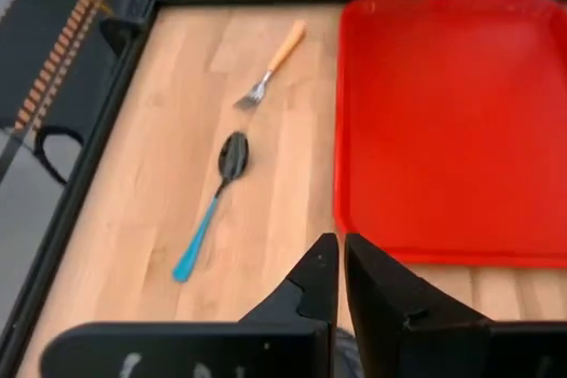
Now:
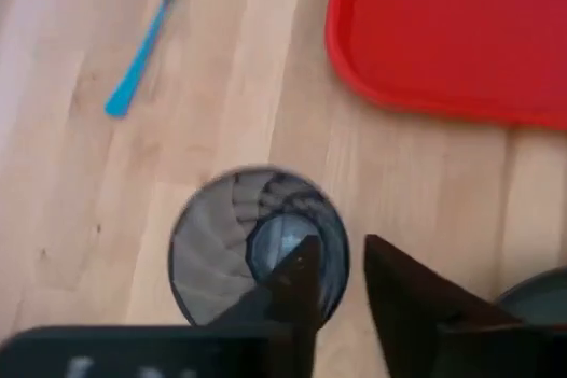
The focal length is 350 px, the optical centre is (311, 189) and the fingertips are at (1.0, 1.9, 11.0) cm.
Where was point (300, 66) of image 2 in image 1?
[316, 233]
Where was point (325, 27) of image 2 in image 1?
[332, 203]
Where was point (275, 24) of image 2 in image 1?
[295, 205]
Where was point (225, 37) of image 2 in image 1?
[260, 218]
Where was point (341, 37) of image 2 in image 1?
[342, 208]
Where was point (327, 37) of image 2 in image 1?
[333, 210]
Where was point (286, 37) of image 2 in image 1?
[304, 213]
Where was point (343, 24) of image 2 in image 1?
[343, 199]
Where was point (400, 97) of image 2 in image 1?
[391, 251]
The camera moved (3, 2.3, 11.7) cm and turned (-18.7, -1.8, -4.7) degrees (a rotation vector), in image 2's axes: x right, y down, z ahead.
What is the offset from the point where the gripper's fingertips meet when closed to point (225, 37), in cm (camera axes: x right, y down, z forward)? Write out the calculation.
Same point in image 1: (260, 218)
Lens distortion: small
Without the rotation = (260, 218) rotated by (18.7, 1.8, 4.7) degrees = (273, 98)
Disparity in y = 98 - 37 = 61 px
Pixels from centre = 98 - 189 = -91 px
Depth = (focal length · move down - pixels from centre · move ahead) / disparity = (350 · 2.3 - (-91) · 11.7) / 61 = (805 - (-1064.7)) / 61 = 1869.7 / 61 = 30.7 cm
Right of the camera ≈ -7.5 cm
Down from the camera ≈ -13.5 cm
From the fingertips = (right, down, depth) - fingertips = (-7.5, -13.5, 30.7) - (1.0, 1.9, 11.0) = (-8.5, -15.4, 19.7) cm
Is that point where the fingertips would close? no
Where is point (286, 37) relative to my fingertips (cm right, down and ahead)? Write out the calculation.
Same point in image 1: (304, 213)
Lens distortion: small
Without the rotation = (304, 213) rotated by (18.7, 1.8, 4.7) degrees = (318, 97)
Disparity in y = 97 - 37 = 60 px
Pixels from centre = 97 - 189 = -92 px
Depth = (focal length · move down - pixels from centre · move ahead) / disparity = (350 · 2.3 - (-92) · 11.7) / 60 = (805 - (-1076.4)) / 60 = 1881.4 / 60 = 31.4 cm
Right of the camera = (x - centre x) · depth / focal length = (286 - 311) · 31.4 / 350 = -2.2 cm
Down from the camera = (y - centre y) · depth / focal length = (37 - 189) · 31.4 / 350 = -13.6 cm
From the fingertips = (right, down, depth) - fingertips = (-2.2, -13.6, 31.4) - (1.0, 1.9, 11.0) = (-3.2, -15.5, 20.4) cm
Is that point where the fingertips would close? no
